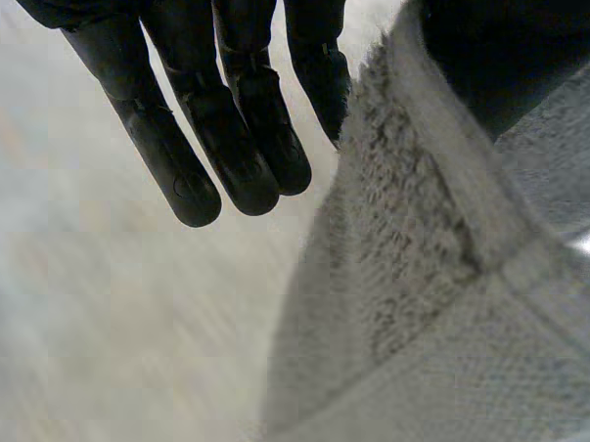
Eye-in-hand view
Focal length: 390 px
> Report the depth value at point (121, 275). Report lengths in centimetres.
53.7
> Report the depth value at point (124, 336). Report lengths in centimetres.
52.5
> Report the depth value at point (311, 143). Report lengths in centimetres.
64.6
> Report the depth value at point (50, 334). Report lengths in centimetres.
50.2
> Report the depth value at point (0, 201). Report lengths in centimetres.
51.1
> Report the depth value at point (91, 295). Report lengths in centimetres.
52.2
